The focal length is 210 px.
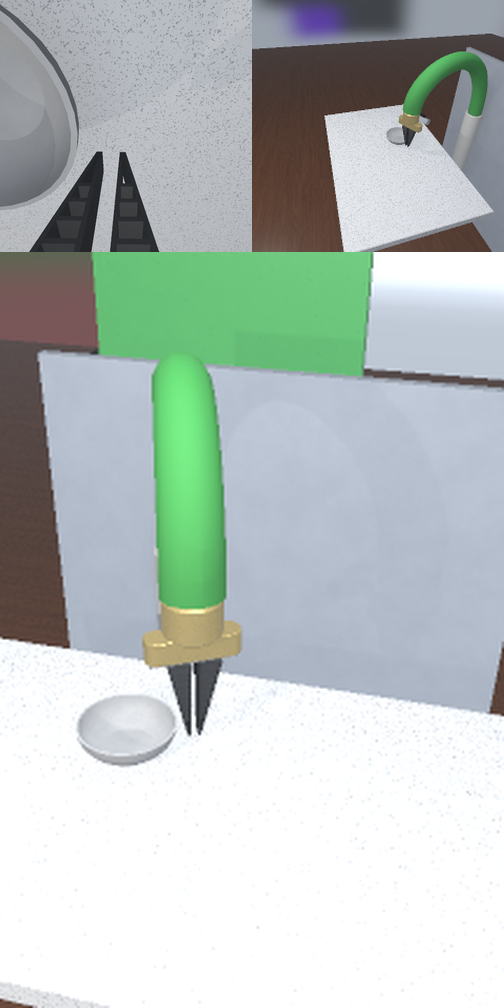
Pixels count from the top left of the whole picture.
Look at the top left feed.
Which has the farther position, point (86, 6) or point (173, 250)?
point (173, 250)

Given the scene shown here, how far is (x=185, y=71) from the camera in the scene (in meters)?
0.116

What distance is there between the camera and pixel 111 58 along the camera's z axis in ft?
0.375

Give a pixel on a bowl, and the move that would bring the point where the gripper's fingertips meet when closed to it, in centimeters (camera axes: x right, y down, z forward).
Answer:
[13, 113], offset (-5.9, -2.7, 1.5)

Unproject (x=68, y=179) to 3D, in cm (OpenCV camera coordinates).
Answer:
(-4.3, 4.0, 16.1)

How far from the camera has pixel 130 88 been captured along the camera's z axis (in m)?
0.123

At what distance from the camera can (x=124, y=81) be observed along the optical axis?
0.121 metres

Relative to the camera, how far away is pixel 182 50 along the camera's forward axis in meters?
0.111

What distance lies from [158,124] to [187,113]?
19 millimetres

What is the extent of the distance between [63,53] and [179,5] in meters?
0.063

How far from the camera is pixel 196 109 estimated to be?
0.419ft

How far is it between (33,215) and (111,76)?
141 millimetres

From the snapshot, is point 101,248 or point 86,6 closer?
point 86,6

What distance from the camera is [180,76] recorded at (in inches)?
4.64

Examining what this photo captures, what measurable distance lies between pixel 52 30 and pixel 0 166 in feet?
0.295

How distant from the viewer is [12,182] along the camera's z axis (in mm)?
133

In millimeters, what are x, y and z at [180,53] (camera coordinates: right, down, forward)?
(29, -38, 112)
